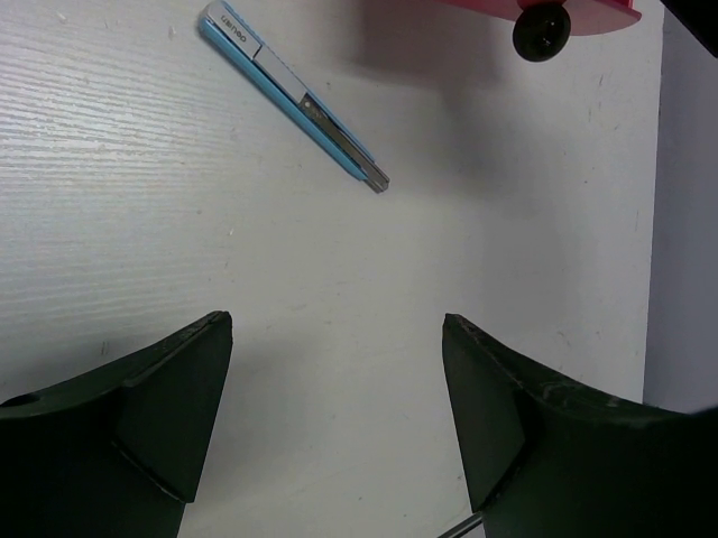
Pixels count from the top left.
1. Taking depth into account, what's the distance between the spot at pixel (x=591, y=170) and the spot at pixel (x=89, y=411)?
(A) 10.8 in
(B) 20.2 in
B
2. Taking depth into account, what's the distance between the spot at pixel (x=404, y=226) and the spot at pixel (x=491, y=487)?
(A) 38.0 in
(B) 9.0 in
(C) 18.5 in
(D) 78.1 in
B
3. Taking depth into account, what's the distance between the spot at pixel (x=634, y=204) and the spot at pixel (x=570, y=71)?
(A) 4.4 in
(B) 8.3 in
B
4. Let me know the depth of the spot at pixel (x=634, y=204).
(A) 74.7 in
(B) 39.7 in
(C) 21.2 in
C
